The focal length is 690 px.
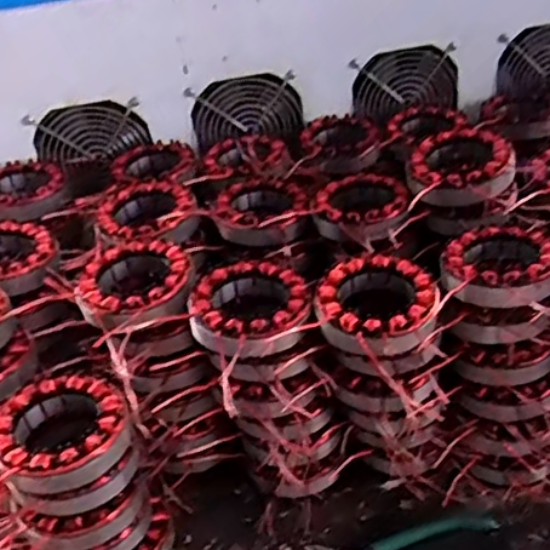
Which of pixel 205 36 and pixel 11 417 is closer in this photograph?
pixel 11 417

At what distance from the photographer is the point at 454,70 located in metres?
0.747

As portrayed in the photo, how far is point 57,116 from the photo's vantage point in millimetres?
722

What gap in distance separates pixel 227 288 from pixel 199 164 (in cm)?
21.6

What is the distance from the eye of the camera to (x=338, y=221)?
583 millimetres

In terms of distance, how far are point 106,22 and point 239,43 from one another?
12.3cm

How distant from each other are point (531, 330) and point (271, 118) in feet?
1.263

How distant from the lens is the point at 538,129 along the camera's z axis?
0.683 metres

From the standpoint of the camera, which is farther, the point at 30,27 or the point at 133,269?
the point at 30,27

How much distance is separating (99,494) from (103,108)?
40.9cm

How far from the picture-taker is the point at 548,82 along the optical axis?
735mm

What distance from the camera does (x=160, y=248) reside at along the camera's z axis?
0.554m

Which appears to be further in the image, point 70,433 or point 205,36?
point 205,36

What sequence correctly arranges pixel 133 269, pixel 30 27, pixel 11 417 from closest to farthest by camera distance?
pixel 11 417 → pixel 133 269 → pixel 30 27

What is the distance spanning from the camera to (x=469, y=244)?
0.524m

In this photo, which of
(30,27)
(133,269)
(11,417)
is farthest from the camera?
(30,27)

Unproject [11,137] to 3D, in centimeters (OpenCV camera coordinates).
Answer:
(-25.6, -13.2, 72.2)

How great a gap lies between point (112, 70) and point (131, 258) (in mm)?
246

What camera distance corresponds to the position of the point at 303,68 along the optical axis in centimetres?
72.5

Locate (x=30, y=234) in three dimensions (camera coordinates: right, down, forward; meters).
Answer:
(-0.208, -0.033, 0.620)

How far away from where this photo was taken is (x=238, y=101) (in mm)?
736

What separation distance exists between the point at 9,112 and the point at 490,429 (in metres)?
0.538

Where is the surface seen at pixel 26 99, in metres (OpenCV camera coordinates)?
(-0.237, -0.165, 0.710)
